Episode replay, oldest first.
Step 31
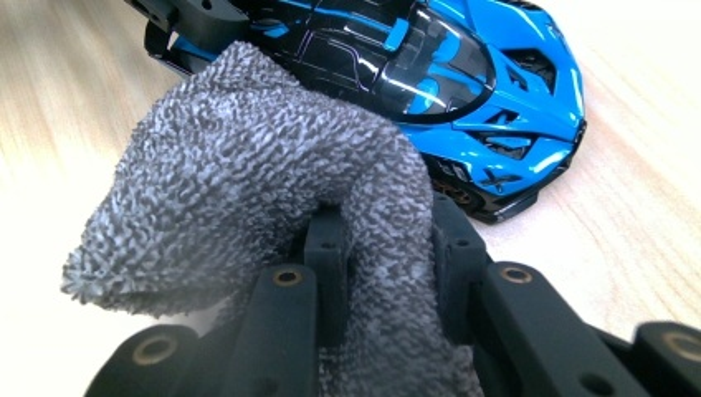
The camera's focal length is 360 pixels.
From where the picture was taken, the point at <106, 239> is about 7.4 cm away.
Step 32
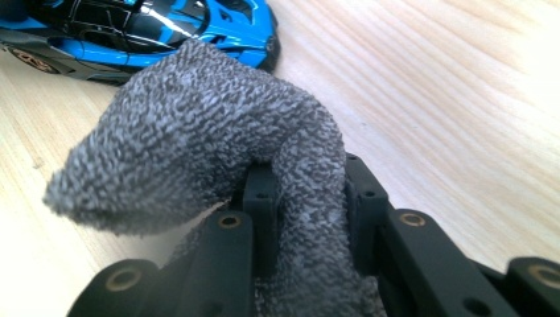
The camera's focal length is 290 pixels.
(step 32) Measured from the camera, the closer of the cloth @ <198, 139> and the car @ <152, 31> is the cloth.
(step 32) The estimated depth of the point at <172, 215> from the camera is 8.7 cm.
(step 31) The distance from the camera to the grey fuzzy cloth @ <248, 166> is 7.6 cm.
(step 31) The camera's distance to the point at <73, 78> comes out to 16.8 cm.
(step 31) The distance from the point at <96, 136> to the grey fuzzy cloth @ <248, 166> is 12.2 cm.
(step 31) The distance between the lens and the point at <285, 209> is 8.2 cm.
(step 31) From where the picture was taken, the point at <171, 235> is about 7.5 cm away.
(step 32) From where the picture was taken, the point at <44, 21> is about 13.2 cm away.
